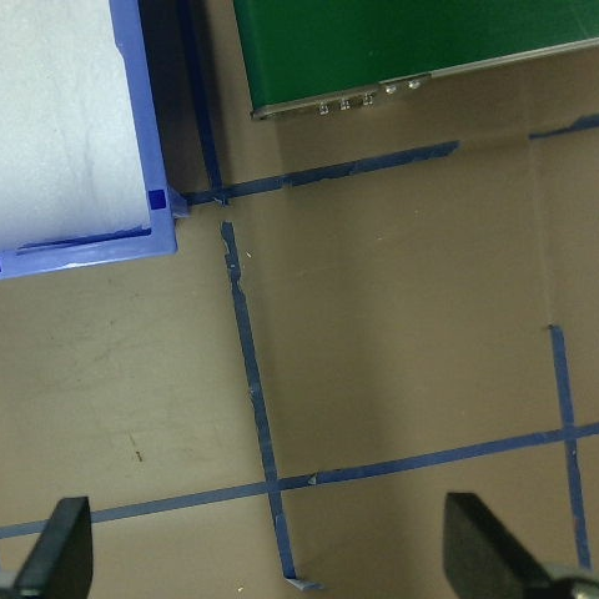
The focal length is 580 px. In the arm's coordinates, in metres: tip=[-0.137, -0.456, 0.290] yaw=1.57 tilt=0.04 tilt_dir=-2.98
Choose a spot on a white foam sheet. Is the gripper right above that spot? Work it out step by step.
White foam sheet: at (16, 87)
Where the gripper would land: (239, 347)
Offset right in the image ~ -0.152 m
Offset up in the image ~ 0.193 m
Image right, in the arm's axes = (cos(yaw), sin(yaw)) = (cos(1.57), sin(1.57)) = (0.001, 1.000)
Image up, in the arm's axes = (-sin(yaw), cos(yaw)) = (-1.000, 0.001)
Move = offset right * image right + offset up * image up = -0.152 * (0.001, 1.000) + 0.193 * (-1.000, 0.001) = (-0.193, -0.152) m
Goal = tip + move = (-0.137, -0.456) + (-0.193, -0.152) = (-0.330, -0.608) m
Distance to move = sqrt((-0.193)**2 + (-0.152)**2) = 0.246 m
Lined up (within 0.02 m)? 0.246 >= 0.02, so no
